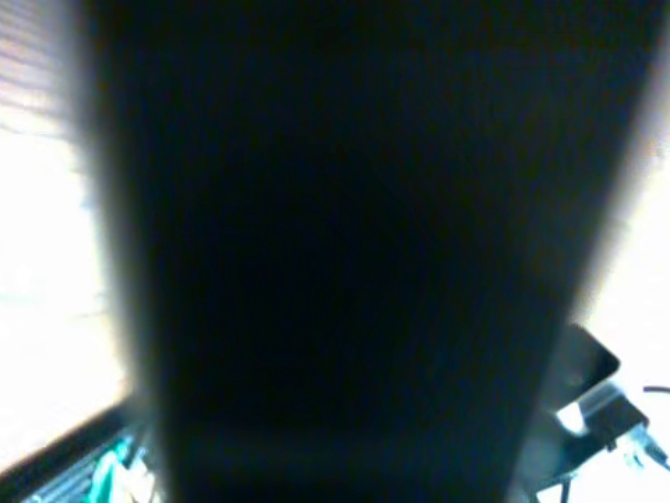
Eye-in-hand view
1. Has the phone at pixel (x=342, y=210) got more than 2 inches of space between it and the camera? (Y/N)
Y
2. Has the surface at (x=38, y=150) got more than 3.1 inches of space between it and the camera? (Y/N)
Y
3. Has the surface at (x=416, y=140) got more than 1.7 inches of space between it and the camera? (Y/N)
Y
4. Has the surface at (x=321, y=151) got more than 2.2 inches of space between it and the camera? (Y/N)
Y
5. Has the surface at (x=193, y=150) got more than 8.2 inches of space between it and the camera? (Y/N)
N
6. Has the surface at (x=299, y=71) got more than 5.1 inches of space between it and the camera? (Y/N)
N
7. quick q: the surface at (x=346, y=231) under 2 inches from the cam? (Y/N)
N
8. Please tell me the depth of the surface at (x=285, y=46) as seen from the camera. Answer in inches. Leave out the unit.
3.7
